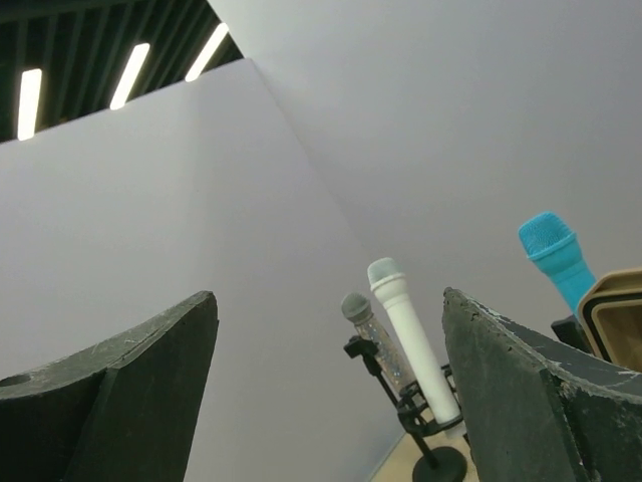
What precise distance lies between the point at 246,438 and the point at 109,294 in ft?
1.24

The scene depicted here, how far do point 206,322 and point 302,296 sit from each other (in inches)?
33.59

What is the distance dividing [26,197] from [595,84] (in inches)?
35.54

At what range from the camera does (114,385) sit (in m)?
0.08

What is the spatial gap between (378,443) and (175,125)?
2.757 feet

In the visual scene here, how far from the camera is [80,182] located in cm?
80.0

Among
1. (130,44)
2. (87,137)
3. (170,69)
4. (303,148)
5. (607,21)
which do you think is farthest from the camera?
(170,69)

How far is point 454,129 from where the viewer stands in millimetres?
758

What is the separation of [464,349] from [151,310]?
779mm

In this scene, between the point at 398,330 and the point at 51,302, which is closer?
the point at 398,330

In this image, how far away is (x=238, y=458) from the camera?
0.83m

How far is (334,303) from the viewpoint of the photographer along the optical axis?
102.0 cm

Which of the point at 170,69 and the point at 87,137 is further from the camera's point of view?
the point at 170,69

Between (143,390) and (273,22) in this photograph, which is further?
(273,22)

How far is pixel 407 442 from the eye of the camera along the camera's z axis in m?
0.93

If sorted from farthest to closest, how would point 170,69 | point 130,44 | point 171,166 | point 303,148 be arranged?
point 170,69, point 130,44, point 303,148, point 171,166

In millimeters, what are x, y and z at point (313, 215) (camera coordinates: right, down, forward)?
(-18, -61, 1044)

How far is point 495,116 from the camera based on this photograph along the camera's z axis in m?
0.70

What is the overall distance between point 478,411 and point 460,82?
693 millimetres

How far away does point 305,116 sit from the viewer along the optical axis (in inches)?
39.16

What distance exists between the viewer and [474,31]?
65.6cm

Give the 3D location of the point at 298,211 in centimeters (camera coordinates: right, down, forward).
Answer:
(-5.2, -6.9, 102.3)

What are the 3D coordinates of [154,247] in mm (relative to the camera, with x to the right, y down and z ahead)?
(-318, 13, 840)
